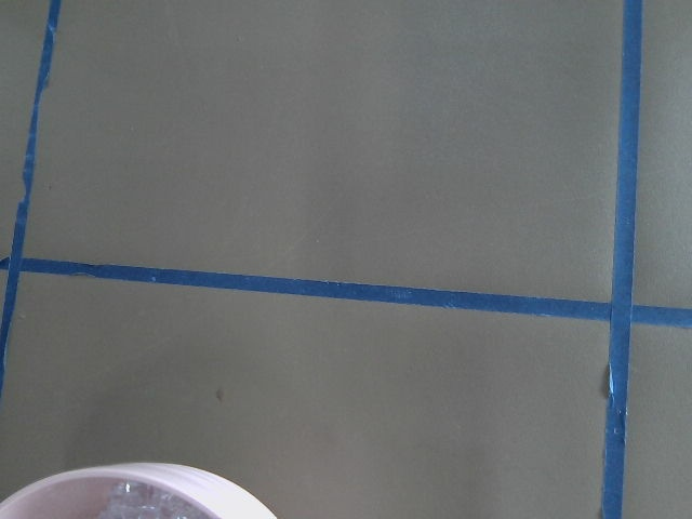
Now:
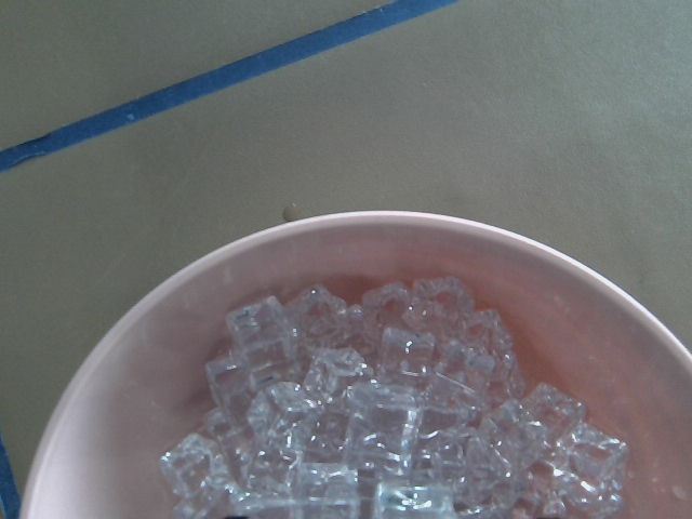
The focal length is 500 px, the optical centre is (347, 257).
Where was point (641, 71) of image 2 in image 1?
[497, 415]
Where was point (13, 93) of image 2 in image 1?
[92, 228]
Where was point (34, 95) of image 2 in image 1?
[103, 236]
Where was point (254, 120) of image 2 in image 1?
[226, 319]
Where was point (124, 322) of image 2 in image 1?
[44, 480]
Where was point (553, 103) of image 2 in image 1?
[425, 406]
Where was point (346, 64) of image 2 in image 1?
[300, 310]
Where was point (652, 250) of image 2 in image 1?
out of view
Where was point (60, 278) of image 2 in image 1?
[69, 361]
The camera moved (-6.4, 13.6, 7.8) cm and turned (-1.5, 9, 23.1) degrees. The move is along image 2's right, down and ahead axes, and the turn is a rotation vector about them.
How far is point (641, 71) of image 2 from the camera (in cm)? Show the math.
In image 1: (497, 415)
Lens distortion: small
With the camera's turn undone = (497, 415) rotated by (1.5, -9, -23.1) degrees = (460, 342)
Disparity in y = 342 - 71 = 271 px
Pixels from centre = 342 - 257 = 85 px
Depth = (focal length · move down - pixels from centre · move ahead) / disparity = (500 · 13.6 - 85 · 7.8) / 271 = (6800 - 663) / 271 = 6137 / 271 = 22.6 cm
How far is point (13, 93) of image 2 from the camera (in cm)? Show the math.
In image 1: (92, 228)
Lens distortion: small
With the camera's turn undone = (92, 228) rotated by (1.5, -9, -23.1) degrees = (-7, 341)
Disparity in y = 341 - 93 = 248 px
Pixels from centre = 341 - 257 = 84 px
Depth = (focal length · move down - pixels from centre · move ahead) / disparity = (500 · 13.6 - 84 · 7.8) / 248 = (6800 - 655.2) / 248 = 6144.8 / 248 = 24.8 cm
